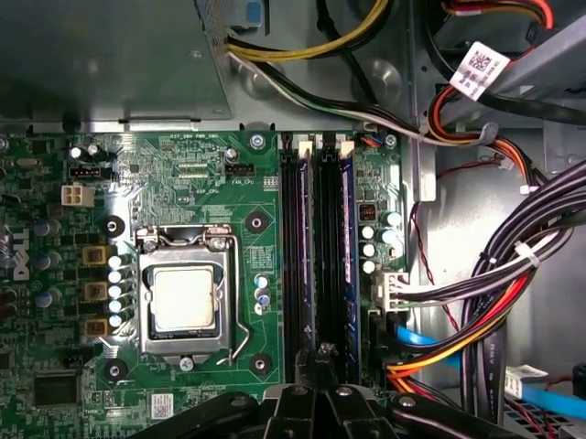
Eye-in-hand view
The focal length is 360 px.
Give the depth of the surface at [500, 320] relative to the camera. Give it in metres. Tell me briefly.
Roughly 0.148 metres from the viewpoint.

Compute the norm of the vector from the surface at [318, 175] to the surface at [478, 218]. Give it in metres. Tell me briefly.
Straight line: 0.105 metres.

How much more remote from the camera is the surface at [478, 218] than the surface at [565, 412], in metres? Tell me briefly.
That's about 0.058 metres.

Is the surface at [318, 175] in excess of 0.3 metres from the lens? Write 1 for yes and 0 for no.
0

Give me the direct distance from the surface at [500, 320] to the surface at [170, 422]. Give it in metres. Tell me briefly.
Approximately 0.131 metres.

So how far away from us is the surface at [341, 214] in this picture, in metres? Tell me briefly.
About 0.184 metres from the camera.

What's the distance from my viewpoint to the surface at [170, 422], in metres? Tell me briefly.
Close to 0.086 metres.

